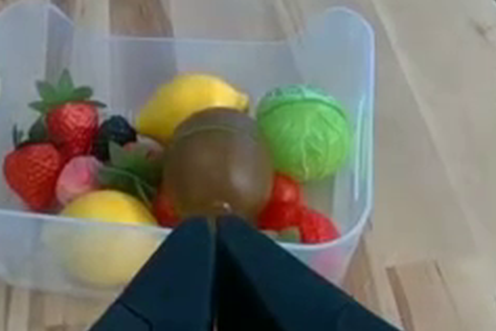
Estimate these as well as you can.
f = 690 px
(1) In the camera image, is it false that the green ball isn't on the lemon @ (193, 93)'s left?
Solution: No.
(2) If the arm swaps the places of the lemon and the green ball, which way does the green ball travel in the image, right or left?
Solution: Left.
